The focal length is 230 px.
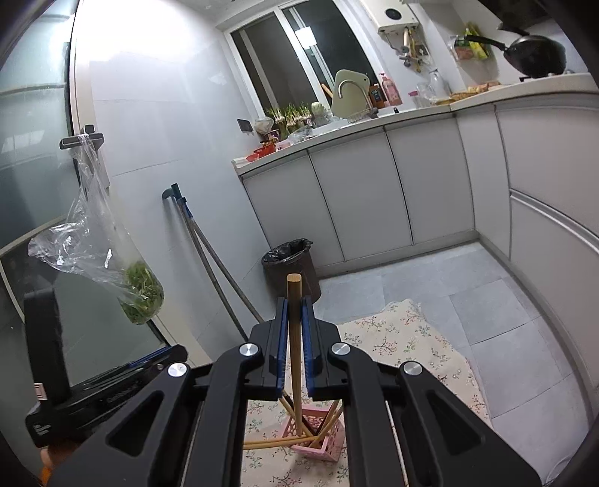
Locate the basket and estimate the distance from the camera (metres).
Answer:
(322,438), 0.260 metres

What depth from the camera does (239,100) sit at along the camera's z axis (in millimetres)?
1422

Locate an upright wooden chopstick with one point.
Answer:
(294,287)

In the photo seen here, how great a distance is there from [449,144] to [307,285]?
104.7 centimetres

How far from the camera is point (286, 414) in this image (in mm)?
384

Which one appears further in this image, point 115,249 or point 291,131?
point 291,131

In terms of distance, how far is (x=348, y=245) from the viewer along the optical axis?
4.145 feet

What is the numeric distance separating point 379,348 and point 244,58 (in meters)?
2.234

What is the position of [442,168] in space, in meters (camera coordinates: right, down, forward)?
(0.746, -0.405, 0.950)

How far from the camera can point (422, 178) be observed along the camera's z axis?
1.005 meters

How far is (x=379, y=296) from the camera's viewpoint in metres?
1.055

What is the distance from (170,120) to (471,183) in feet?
4.868

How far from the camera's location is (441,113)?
0.833 metres

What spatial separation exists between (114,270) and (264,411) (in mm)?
411

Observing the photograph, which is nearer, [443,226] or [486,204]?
[486,204]

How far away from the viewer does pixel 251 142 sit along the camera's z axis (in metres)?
1.474

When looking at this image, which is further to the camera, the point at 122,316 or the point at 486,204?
the point at 486,204

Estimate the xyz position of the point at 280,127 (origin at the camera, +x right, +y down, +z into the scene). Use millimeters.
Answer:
(-115, -926, 1603)

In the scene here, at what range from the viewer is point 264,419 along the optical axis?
38.9 cm
